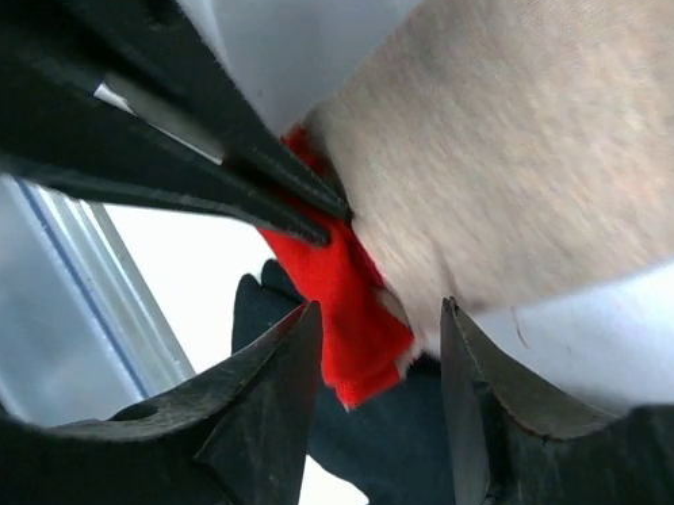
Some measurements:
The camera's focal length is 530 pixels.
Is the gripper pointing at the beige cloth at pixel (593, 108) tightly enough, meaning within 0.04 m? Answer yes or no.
No.
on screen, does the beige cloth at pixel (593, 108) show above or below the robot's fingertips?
Above.
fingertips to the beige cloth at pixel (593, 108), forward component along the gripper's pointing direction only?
Roughly 0.014 m.
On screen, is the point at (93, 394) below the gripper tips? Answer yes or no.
Yes.
